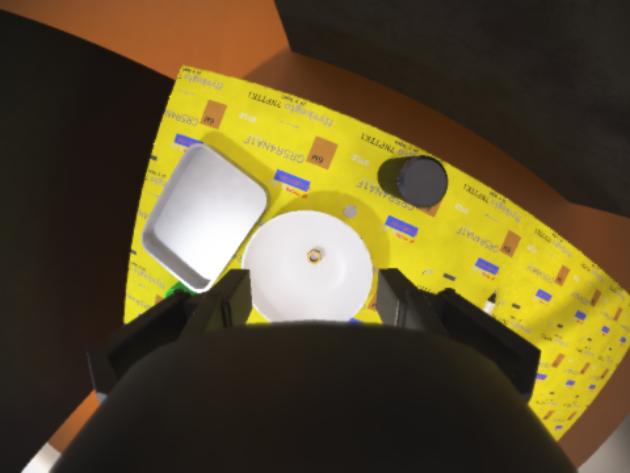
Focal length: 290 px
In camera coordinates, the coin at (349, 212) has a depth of 0.404 metres.
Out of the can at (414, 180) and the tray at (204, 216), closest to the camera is the can.
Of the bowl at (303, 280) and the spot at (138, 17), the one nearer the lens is the bowl at (303, 280).
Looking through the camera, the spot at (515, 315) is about 0.437 metres away.
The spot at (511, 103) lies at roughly 0.558 metres from the camera.
